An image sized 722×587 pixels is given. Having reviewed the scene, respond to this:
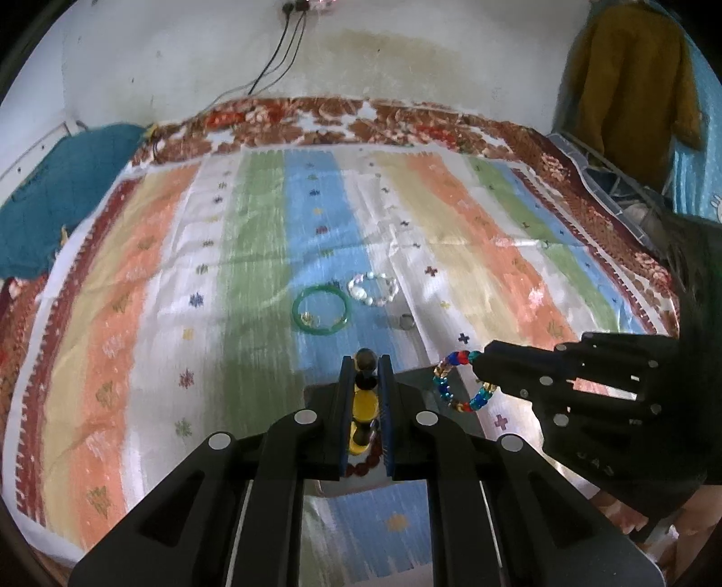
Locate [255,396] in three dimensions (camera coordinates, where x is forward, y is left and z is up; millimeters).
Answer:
(252, 111, -99)

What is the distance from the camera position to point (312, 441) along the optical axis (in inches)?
2.67

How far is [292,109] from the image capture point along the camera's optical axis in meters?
0.724

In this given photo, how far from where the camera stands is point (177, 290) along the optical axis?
0.318m

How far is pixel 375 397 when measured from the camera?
109mm

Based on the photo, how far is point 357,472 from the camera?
217 millimetres

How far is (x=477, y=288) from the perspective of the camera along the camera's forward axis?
0.391m

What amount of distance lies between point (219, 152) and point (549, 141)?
4.151 feet

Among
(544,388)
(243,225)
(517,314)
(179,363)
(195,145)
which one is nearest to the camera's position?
(544,388)

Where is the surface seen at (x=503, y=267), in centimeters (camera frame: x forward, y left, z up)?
(43.3, -23.7, 5.4)

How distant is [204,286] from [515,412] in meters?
0.423

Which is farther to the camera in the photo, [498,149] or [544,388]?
[498,149]

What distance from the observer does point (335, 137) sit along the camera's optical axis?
67.9cm

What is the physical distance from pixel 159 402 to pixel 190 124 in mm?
858

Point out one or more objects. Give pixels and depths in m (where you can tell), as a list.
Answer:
- mustard garment (632, 90)
- floral bedspread (316, 122): 0.712 m
- teal pillow (59, 190)
- pale bead bracelet (373, 289)
- striped cloth (253, 253): 0.383 m
- small ring (406, 322)

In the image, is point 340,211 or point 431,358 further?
point 340,211

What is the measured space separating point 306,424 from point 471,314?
33.2 cm

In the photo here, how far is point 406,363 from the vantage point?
12.02 inches
